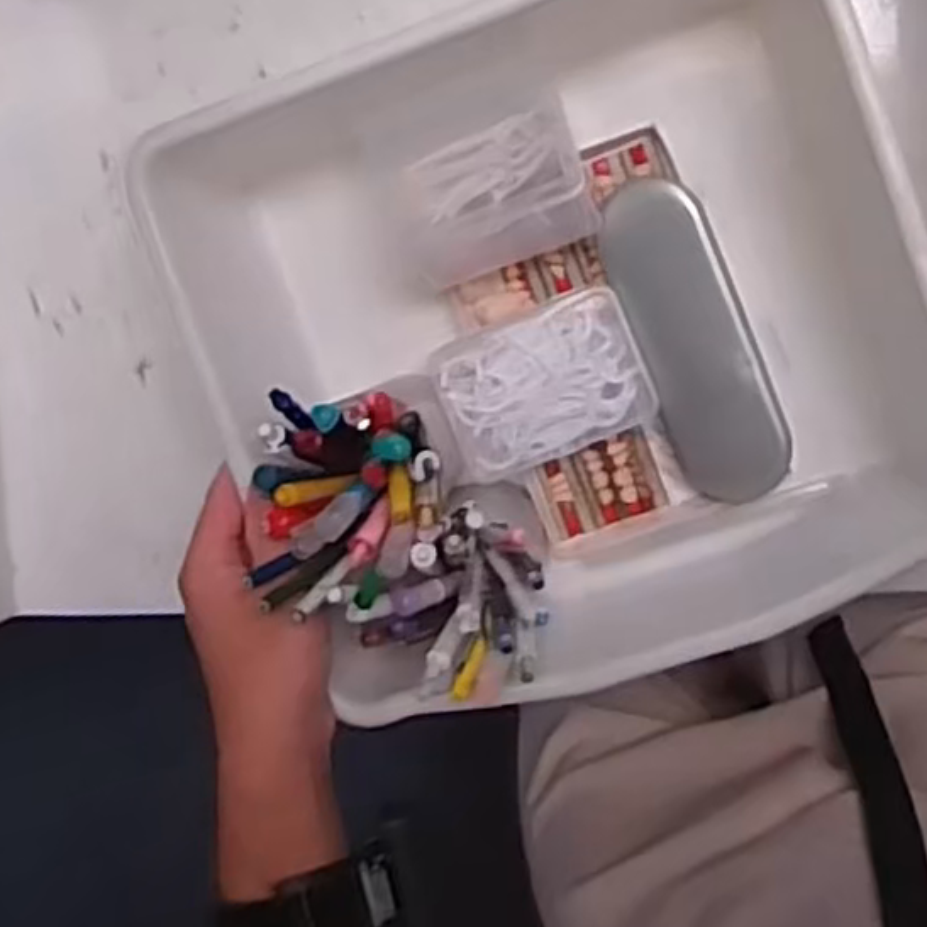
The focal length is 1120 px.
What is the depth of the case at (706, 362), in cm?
58.4
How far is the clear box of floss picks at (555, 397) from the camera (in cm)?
59.8
